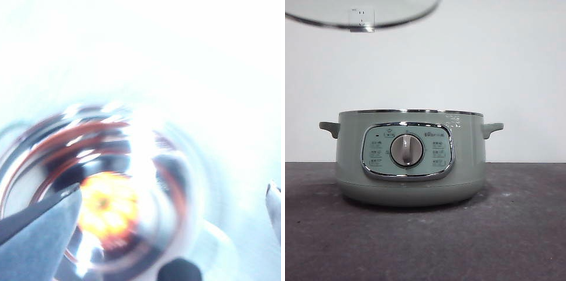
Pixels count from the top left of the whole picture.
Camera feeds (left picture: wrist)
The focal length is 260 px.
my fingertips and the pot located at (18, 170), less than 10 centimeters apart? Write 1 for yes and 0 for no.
0
